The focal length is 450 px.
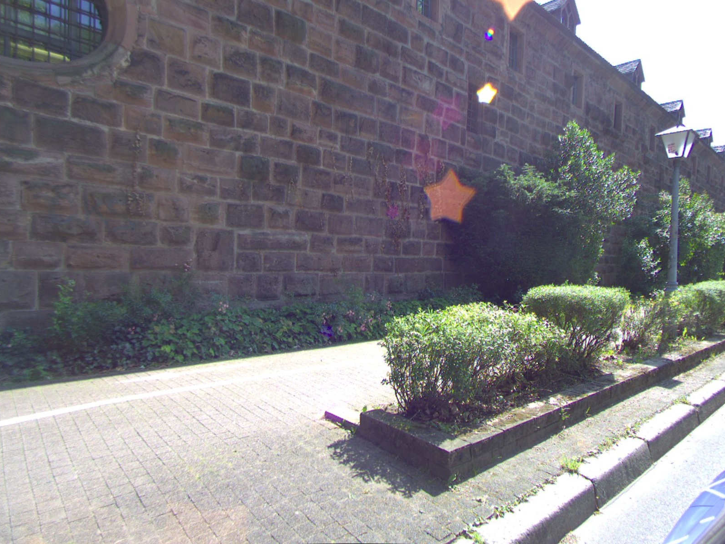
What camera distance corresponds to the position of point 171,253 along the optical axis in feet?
22.4

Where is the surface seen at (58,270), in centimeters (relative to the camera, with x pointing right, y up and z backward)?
(-403, 1, -592)

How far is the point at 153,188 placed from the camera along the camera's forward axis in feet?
21.8

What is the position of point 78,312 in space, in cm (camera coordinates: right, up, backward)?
(-363, -49, -571)

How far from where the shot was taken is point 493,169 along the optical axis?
11152mm

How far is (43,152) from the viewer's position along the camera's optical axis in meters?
5.75

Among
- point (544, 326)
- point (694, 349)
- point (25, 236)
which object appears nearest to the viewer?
point (544, 326)

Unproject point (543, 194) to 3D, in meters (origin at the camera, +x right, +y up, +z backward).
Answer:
(4.23, 1.74, -10.52)

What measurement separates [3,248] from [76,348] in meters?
1.68

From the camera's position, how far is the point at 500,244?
1153 centimetres

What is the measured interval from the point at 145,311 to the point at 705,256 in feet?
81.9

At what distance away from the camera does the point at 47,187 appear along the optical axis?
5770mm

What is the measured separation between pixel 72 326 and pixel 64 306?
25 cm

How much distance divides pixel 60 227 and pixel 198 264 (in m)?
1.94

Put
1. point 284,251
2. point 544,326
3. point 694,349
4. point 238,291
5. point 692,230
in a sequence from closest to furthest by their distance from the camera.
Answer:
point 544,326
point 694,349
point 238,291
point 284,251
point 692,230

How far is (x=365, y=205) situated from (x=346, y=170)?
84 cm

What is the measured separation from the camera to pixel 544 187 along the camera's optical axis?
1031 centimetres

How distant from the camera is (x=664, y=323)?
6.29 metres

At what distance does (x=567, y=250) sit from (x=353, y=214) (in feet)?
20.4

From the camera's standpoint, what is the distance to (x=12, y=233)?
18.3 ft

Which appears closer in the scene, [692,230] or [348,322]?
[348,322]

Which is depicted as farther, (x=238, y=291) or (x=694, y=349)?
(x=238, y=291)
